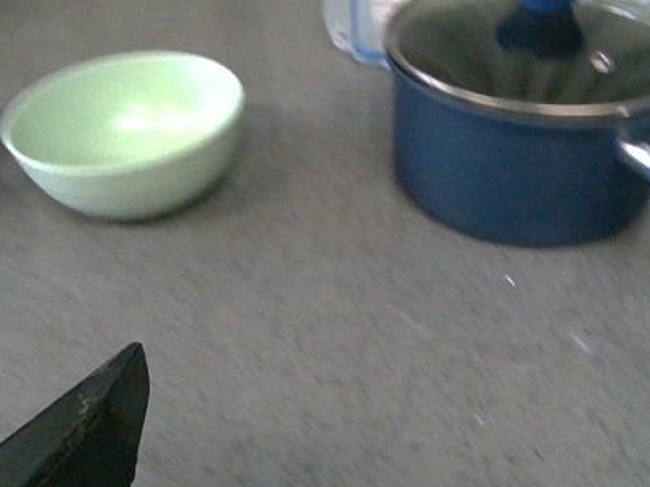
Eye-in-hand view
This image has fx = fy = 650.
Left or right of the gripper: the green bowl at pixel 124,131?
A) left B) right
A)
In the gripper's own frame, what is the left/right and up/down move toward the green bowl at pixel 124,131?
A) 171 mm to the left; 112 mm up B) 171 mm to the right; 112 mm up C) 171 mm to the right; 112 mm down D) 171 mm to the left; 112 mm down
D)
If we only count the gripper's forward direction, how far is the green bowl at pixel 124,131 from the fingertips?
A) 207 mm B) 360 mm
B)
